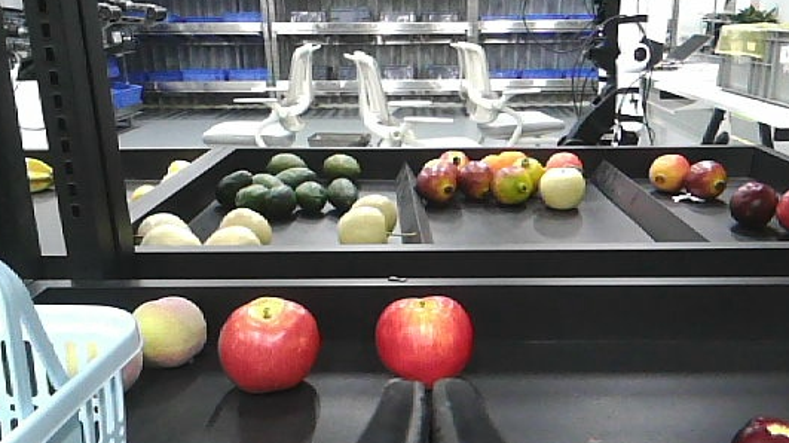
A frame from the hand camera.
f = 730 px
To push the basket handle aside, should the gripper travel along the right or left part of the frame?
left
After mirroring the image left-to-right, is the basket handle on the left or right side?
right
